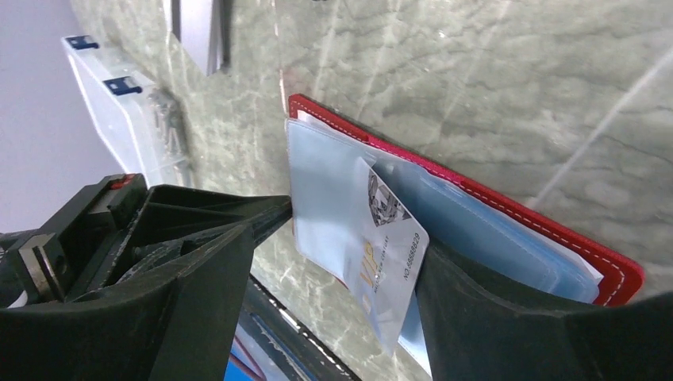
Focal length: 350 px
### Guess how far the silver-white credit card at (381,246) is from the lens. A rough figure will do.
That's 15 cm.

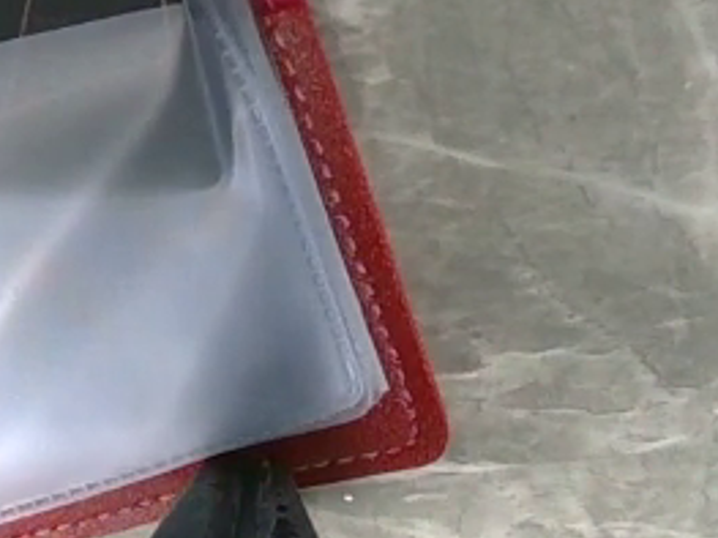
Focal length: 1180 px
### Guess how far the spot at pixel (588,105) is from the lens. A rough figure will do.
That's 12 cm.

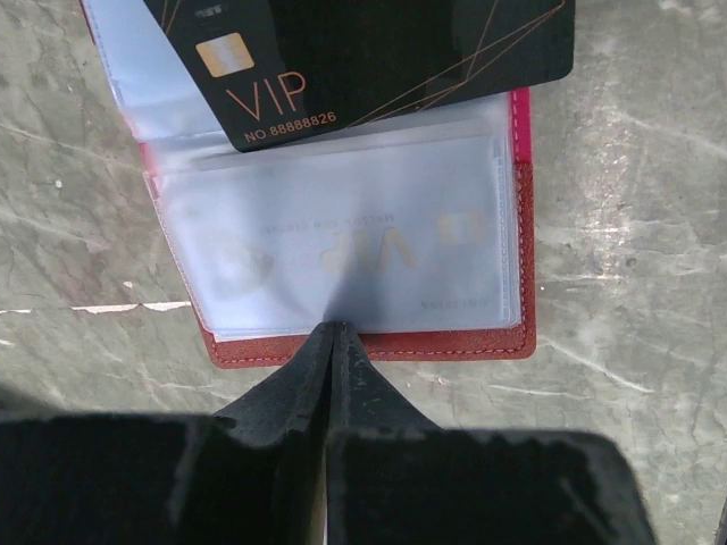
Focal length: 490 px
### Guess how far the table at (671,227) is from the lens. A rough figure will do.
That's 13 cm.

